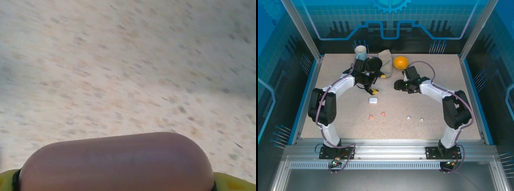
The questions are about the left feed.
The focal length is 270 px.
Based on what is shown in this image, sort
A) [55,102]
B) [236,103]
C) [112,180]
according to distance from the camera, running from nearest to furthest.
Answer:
1. [112,180]
2. [236,103]
3. [55,102]

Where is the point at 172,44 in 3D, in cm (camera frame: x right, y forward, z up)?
(2.9, 17.4, 3.3)

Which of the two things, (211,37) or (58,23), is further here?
(58,23)

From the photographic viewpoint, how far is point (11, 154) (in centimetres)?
22.2

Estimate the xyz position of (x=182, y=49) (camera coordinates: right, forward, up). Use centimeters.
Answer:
(3.5, 17.2, 2.9)

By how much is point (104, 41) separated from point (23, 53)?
0.08 meters

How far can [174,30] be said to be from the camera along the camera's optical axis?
0.17m

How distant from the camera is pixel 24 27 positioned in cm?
22.2

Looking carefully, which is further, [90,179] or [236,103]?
[236,103]

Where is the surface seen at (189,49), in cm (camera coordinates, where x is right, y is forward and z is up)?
(3.9, 17.0, 3.0)

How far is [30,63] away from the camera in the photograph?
21.8 cm

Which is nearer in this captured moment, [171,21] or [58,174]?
[58,174]

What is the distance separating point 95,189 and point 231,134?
0.11 metres

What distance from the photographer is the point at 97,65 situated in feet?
0.64

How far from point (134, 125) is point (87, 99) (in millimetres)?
41

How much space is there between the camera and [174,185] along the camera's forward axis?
70 millimetres

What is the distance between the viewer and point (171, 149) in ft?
0.24

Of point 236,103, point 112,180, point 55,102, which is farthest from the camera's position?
point 55,102

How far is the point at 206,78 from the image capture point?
0.544 ft

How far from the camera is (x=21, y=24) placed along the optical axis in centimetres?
22.3

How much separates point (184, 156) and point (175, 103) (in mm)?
101

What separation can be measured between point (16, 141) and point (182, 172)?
0.19 m
